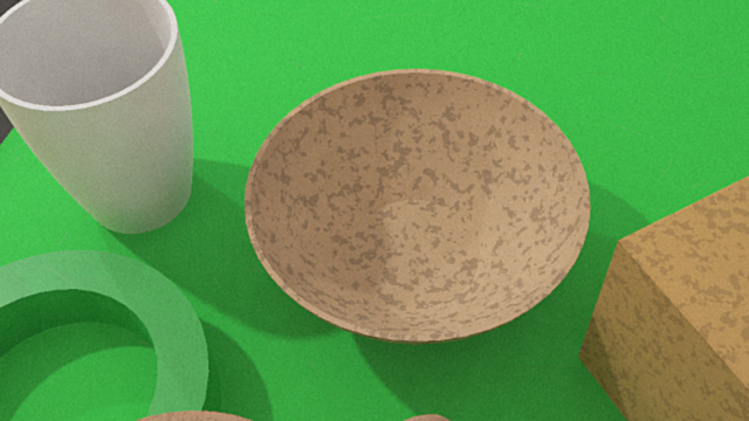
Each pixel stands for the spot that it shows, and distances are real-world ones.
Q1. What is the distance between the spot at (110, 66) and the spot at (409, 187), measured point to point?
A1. 130 mm

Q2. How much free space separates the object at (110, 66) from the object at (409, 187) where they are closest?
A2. 29 mm

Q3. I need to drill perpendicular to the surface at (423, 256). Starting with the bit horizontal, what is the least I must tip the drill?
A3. 90°

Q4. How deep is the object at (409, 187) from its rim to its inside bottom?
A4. 40 mm

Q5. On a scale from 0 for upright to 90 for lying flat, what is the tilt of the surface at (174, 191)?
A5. 12°

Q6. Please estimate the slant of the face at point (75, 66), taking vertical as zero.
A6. 7°

